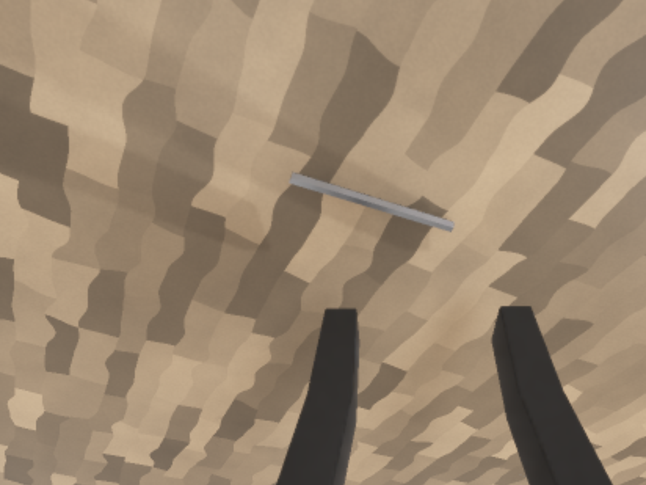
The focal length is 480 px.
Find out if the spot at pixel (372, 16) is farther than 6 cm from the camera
yes

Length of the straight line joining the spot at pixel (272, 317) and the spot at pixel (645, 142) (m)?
0.117 m

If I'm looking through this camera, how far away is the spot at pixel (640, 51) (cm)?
8.9 cm

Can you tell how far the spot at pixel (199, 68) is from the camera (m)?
0.104 m

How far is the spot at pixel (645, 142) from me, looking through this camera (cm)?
10.2 cm

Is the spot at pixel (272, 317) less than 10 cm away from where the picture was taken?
no

